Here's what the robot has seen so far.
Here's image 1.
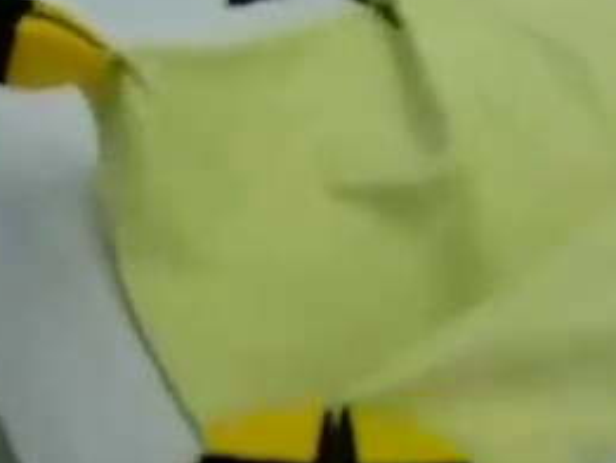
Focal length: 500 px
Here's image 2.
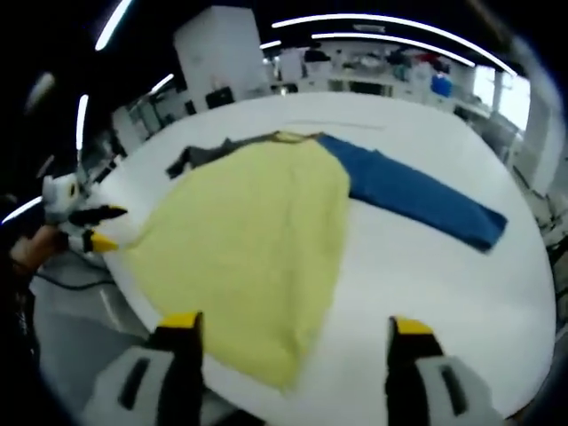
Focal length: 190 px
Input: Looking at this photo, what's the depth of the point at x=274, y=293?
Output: 168 mm.
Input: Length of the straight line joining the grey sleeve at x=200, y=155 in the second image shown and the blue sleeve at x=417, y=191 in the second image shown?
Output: 474 mm.
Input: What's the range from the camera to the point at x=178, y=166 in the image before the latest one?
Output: 239 mm.
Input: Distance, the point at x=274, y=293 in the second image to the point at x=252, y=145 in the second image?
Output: 347 mm.
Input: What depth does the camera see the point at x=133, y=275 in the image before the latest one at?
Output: 205 mm.
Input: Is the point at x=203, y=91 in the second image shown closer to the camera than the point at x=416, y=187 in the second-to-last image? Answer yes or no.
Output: No.
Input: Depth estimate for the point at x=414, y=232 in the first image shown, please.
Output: 192 mm.
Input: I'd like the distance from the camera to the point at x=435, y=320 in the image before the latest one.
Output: 168 mm.
